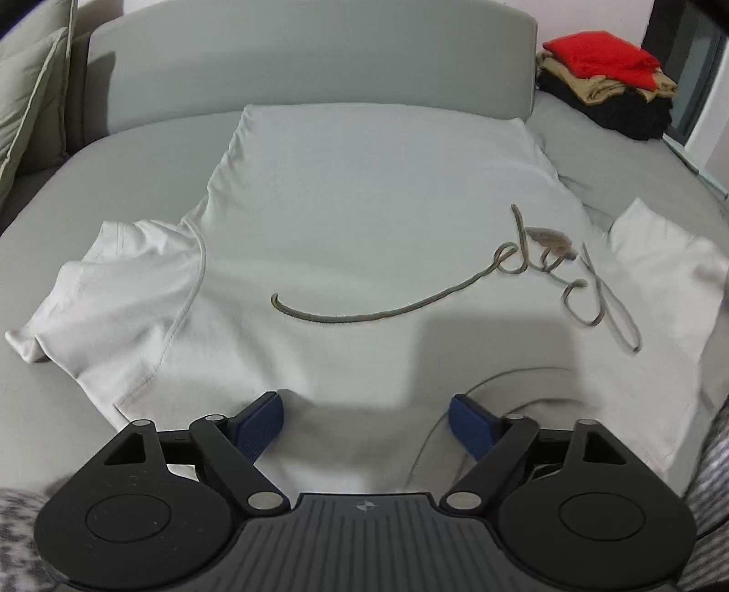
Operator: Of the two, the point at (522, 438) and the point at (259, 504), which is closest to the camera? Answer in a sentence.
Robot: Pretty sure it's the point at (259, 504).
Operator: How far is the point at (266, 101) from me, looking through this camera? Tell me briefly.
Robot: Looks like 0.414m.
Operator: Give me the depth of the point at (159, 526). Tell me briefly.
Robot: Maybe 0.039m.
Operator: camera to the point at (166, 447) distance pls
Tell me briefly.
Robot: Close to 0.070m.
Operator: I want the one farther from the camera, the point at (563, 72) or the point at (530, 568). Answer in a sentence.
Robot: The point at (563, 72) lies farther out.
